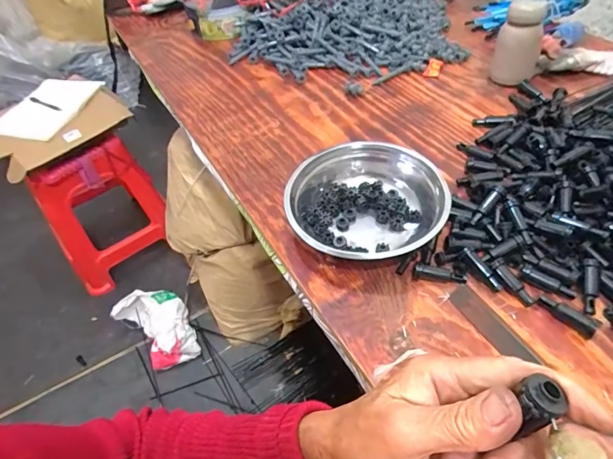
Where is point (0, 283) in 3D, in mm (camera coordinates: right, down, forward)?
(-1138, 200, 1504)

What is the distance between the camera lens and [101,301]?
1.447 meters

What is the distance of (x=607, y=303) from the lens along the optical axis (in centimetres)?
48.9

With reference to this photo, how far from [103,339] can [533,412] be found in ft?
4.692

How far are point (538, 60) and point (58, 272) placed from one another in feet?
5.270

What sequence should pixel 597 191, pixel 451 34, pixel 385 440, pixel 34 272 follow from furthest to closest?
pixel 34 272 > pixel 451 34 > pixel 597 191 > pixel 385 440

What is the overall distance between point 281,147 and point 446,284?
1.260 feet

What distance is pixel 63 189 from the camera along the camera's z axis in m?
1.217

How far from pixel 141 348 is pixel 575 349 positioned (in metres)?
1.216

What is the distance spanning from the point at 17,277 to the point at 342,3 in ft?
4.802

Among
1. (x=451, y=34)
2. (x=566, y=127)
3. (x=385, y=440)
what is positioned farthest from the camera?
(x=451, y=34)

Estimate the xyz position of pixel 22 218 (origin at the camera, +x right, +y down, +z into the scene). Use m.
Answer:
(-1.129, -0.043, 1.610)

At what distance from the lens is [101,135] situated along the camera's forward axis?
3.823 feet

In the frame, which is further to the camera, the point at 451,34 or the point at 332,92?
the point at 451,34

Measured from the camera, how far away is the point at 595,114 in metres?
0.715

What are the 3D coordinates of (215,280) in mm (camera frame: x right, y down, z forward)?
(-268, 150, 1188)

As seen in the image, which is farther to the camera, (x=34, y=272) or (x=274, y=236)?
(x=34, y=272)

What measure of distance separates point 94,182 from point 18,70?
121.9cm

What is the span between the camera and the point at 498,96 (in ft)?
2.652

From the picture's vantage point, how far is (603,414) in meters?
0.173

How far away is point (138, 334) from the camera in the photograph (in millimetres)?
1317

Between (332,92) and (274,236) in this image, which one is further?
(332,92)

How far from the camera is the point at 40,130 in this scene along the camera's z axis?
4.007 feet
